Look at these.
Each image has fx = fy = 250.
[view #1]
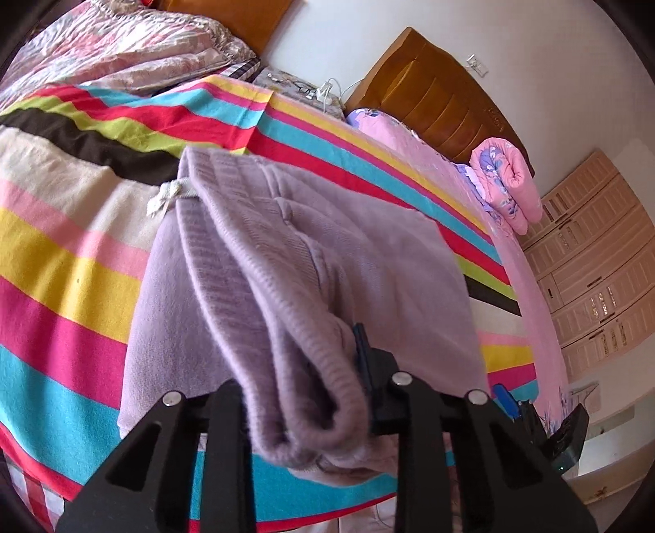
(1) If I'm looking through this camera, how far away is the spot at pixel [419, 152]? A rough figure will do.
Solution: Around 113 cm
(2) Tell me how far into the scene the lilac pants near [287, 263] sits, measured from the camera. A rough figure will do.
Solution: Around 11 cm
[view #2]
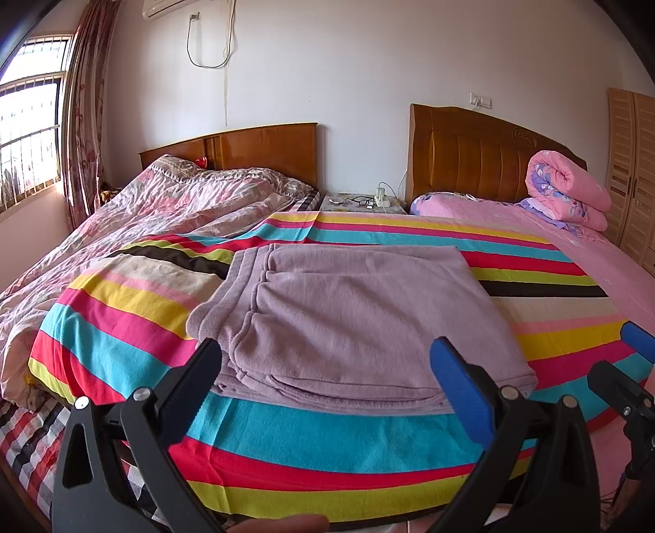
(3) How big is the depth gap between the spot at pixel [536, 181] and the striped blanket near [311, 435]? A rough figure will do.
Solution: Around 101 cm
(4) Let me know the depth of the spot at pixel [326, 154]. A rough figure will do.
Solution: Around 161 cm
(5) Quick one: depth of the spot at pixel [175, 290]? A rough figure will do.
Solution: Around 33 cm
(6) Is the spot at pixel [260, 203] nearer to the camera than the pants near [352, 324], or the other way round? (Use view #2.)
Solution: The pants near [352, 324]
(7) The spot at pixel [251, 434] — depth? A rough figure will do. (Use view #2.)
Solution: Around 18 cm
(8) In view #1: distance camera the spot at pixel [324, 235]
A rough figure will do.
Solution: Around 16 cm
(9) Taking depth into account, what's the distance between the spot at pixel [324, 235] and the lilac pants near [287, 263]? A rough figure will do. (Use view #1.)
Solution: Around 5 cm
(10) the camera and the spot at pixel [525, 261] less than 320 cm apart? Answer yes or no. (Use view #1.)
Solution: Yes
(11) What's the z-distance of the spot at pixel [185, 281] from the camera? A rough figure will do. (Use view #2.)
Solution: Around 36 cm
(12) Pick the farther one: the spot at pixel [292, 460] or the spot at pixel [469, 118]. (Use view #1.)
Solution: The spot at pixel [469, 118]
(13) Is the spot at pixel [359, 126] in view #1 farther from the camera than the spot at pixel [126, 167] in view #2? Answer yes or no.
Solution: No
